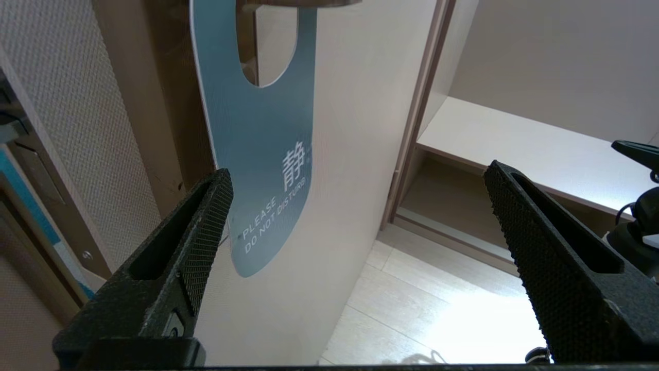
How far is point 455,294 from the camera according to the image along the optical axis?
114.2cm

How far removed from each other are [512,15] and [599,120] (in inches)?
18.28

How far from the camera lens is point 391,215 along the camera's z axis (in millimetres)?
1301

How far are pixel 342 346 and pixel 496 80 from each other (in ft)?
3.373

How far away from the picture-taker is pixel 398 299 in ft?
3.624

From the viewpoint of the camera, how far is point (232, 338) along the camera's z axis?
15.14 inches

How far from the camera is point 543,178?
102.7 cm

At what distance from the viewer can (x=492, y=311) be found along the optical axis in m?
1.115

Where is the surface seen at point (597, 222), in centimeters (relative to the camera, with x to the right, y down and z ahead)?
(87.5, 10.2, 108.8)

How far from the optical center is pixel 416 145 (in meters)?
1.095

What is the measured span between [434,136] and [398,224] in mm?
374

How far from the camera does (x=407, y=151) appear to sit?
43.62 inches

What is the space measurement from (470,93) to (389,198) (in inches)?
19.56

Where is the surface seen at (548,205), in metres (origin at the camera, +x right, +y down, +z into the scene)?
(0.063, 0.004, 0.096)

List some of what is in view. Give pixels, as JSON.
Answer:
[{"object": "sign", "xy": [257, 154]}]
